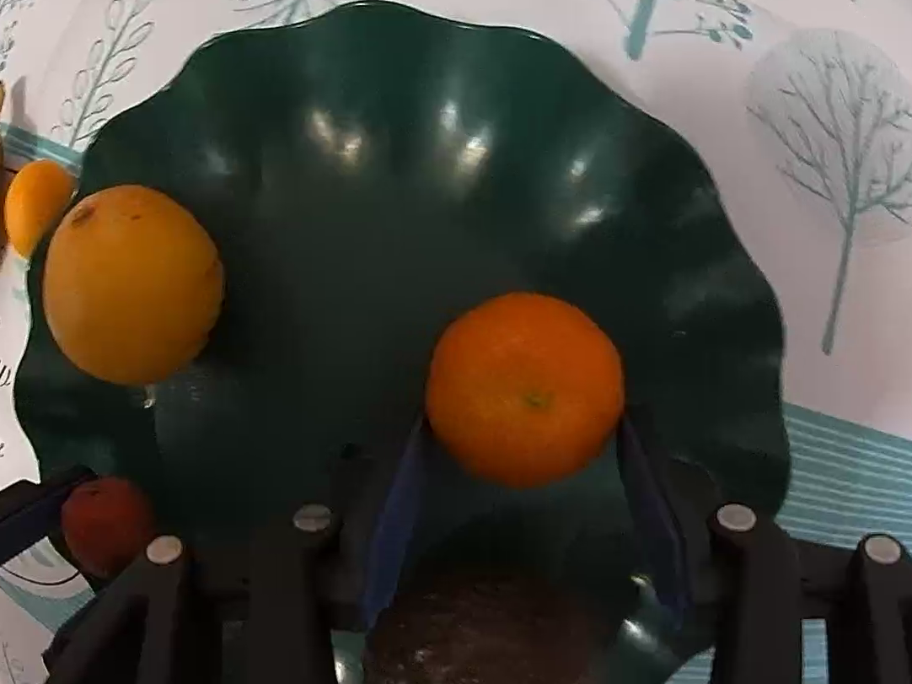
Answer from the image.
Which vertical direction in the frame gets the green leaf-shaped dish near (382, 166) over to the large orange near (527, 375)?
down
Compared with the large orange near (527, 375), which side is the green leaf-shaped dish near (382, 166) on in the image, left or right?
left
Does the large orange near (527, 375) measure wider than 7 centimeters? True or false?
False.
